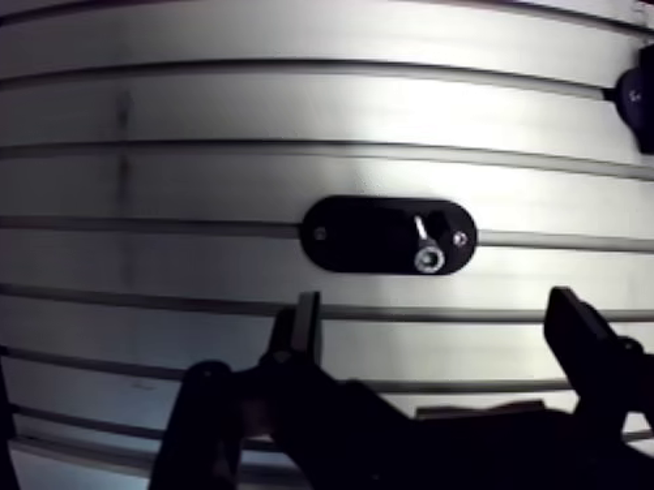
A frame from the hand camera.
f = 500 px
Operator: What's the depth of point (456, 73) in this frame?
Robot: 29.0cm
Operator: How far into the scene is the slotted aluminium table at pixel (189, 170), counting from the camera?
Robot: 29.9cm
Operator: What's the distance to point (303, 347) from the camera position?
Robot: 13.3cm
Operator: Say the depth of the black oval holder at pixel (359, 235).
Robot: 28.4cm
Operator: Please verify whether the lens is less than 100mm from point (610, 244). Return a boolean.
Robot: false
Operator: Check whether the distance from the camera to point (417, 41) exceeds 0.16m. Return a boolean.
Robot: true
